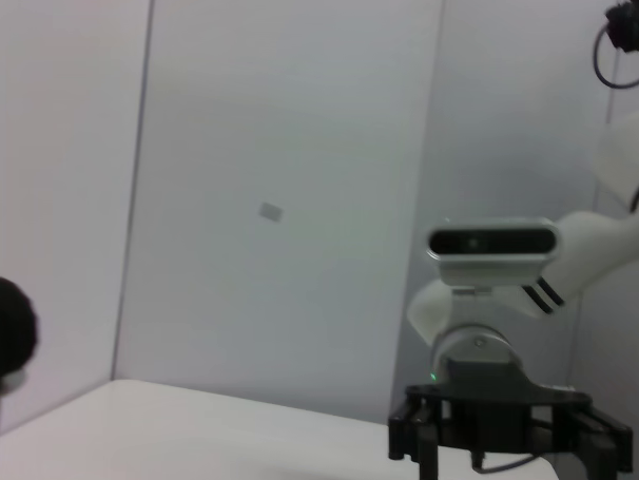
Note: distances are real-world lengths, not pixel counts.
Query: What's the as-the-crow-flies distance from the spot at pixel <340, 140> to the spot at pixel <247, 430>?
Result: 16.0 inches
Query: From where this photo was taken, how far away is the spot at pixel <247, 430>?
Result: 30.4 inches
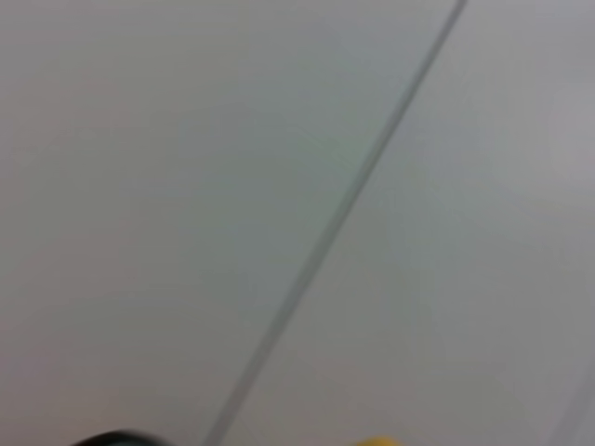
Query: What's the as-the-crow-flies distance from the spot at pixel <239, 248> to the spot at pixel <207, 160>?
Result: 2.2 inches
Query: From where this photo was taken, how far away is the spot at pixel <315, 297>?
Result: 14.6 inches
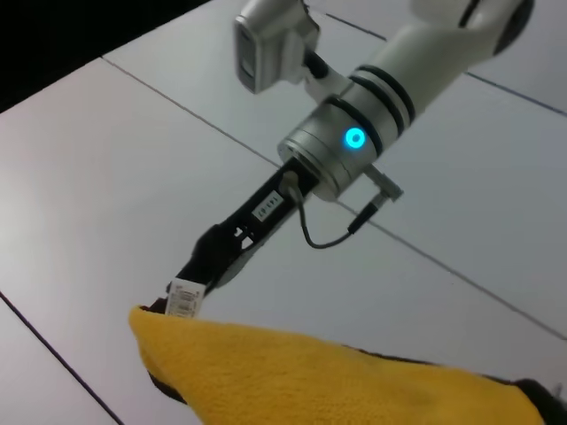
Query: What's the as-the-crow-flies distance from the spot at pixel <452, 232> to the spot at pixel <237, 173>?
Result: 11.7 inches
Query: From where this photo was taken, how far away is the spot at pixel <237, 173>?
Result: 29.9 inches
